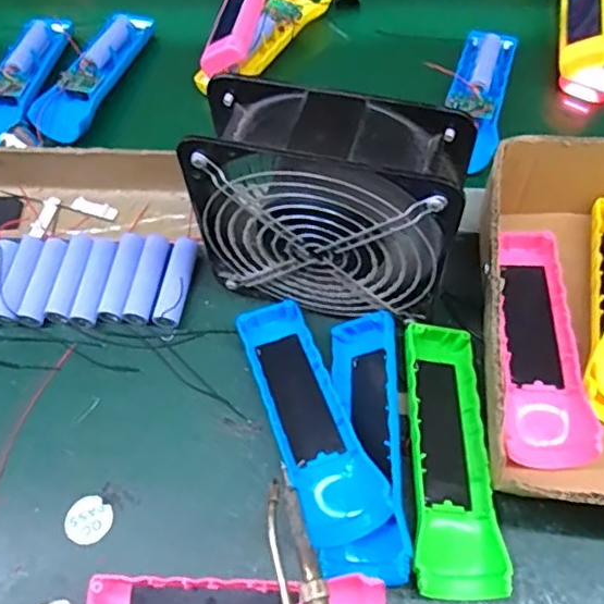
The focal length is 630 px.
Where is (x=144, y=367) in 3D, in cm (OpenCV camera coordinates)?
(-10.6, 4.4, 42.1)

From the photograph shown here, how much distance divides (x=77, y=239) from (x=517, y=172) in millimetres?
315

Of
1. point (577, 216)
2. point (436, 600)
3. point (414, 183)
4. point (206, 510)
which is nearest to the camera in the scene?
point (414, 183)

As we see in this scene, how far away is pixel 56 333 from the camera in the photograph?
43.6 cm

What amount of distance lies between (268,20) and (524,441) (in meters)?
0.418

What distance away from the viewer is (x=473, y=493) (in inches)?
13.99

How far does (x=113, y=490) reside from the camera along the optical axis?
15.05 inches

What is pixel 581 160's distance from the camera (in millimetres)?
406

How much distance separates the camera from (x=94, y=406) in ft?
1.345

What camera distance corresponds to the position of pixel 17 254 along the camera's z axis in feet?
1.496

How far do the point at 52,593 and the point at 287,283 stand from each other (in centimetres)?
22.4

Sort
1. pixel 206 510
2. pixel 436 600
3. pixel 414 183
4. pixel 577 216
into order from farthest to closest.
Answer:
pixel 577 216, pixel 206 510, pixel 436 600, pixel 414 183

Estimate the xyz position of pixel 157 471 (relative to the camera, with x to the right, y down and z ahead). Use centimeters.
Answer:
(-8.9, 10.5, 38.7)

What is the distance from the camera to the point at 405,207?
0.309 meters

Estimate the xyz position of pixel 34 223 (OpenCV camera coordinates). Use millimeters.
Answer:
(-204, -60, 477)

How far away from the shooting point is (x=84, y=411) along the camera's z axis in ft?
1.340

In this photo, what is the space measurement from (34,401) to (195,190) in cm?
18.5

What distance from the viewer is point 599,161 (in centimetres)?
40.6

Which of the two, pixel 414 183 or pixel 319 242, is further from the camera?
pixel 319 242

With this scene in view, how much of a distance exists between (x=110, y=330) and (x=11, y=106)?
0.251 metres

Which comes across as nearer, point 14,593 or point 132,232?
point 14,593

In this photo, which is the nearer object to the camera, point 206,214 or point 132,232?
point 206,214

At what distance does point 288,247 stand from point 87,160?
19.5 centimetres
